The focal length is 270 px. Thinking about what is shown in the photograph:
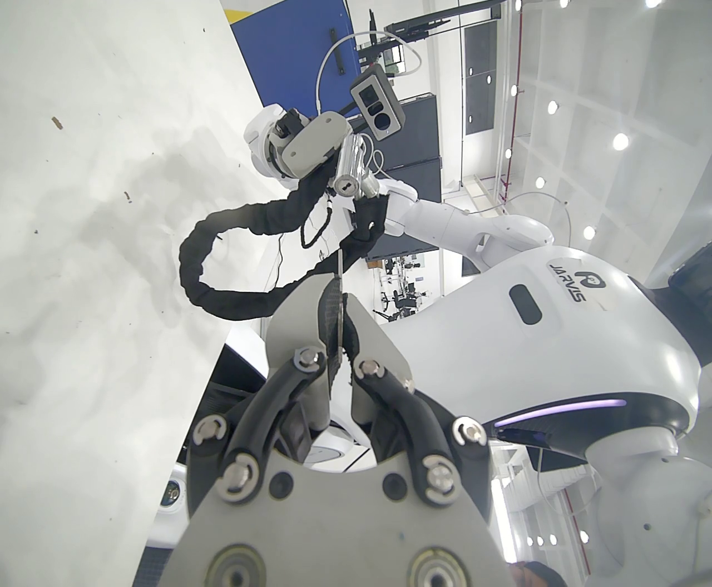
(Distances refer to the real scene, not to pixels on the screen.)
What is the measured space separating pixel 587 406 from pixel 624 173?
4773 mm

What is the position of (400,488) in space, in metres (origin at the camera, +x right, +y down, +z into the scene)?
(0.014, 0.044, 0.059)

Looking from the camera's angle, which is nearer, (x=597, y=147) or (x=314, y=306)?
(x=314, y=306)

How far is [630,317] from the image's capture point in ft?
0.91

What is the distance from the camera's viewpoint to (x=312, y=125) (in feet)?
0.72

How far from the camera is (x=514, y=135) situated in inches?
203.91

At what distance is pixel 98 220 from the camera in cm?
23.7

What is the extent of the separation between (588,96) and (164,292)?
18.132ft

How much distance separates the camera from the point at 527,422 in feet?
1.07

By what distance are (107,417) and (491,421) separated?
16.85 inches

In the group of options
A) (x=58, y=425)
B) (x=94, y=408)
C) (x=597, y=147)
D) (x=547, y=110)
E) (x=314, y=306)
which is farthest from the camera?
(x=547, y=110)

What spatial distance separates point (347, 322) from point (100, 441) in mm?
248

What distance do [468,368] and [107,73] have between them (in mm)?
559

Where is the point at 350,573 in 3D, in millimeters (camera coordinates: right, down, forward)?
(2, 50, 45)

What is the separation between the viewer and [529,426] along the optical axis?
0.33m

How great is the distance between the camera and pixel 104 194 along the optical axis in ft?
0.81

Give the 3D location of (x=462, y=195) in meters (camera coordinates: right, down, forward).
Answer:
(2.958, -2.479, 6.347)

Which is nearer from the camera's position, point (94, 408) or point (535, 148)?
point (94, 408)

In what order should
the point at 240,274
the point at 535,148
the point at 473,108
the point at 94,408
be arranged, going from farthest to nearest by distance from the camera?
the point at 473,108 > the point at 535,148 > the point at 240,274 > the point at 94,408

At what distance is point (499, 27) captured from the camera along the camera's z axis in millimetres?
4170

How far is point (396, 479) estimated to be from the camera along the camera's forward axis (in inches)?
2.41

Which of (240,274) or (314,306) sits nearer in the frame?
(314,306)

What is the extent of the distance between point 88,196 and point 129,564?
0.33m
